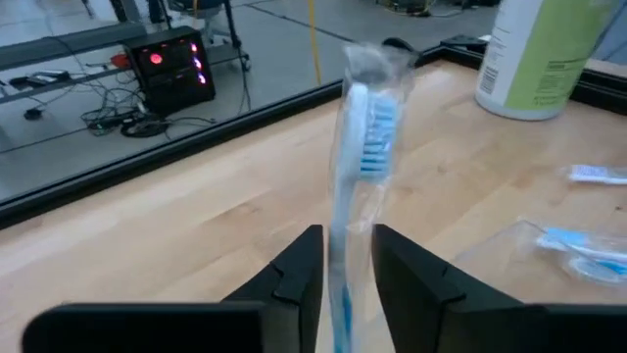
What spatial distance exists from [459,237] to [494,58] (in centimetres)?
25.6

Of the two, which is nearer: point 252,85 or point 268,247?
point 268,247

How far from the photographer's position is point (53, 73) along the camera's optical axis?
7.153ft

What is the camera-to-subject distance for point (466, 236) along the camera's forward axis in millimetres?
267

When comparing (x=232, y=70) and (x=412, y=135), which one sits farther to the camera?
(x=232, y=70)

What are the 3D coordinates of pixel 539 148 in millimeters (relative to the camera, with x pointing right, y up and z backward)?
(252, 35, -355)

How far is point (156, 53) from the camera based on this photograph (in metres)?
2.08

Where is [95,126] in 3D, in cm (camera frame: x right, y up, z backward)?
(-153.0, 36.4, -218.0)

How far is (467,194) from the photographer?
12.01 inches

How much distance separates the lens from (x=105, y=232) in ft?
0.96

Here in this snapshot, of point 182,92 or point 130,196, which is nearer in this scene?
point 130,196

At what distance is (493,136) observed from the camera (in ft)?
1.24

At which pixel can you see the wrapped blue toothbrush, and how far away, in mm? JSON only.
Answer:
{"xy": [355, 176], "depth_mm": 106}

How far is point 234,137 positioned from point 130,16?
8.003 ft

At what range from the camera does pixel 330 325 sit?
21.7 cm

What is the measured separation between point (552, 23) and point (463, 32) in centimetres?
349.3

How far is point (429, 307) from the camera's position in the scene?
0.203 ft

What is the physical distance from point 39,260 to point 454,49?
63.4 cm
